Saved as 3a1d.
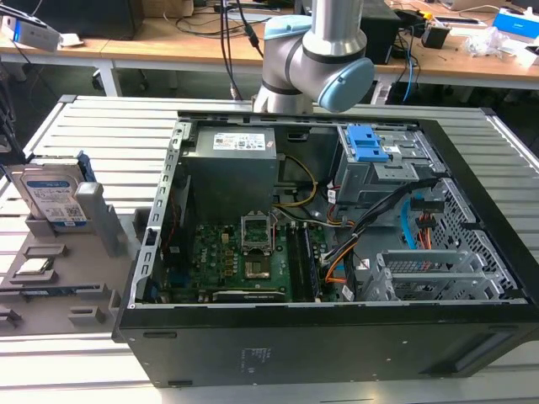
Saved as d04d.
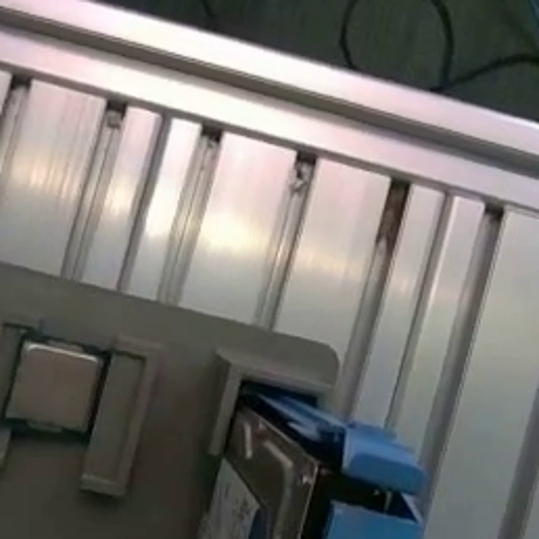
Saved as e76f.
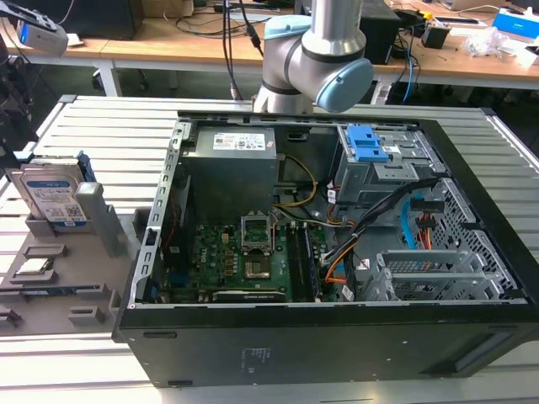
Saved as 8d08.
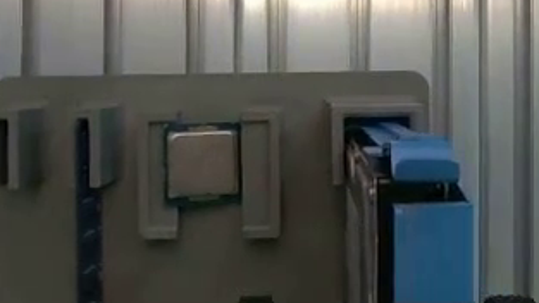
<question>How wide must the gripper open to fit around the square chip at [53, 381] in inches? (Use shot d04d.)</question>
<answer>1.2 in</answer>
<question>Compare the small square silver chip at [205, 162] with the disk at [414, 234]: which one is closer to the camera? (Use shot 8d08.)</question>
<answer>the disk</answer>
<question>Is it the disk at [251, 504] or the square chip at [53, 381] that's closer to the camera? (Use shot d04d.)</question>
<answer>the disk</answer>
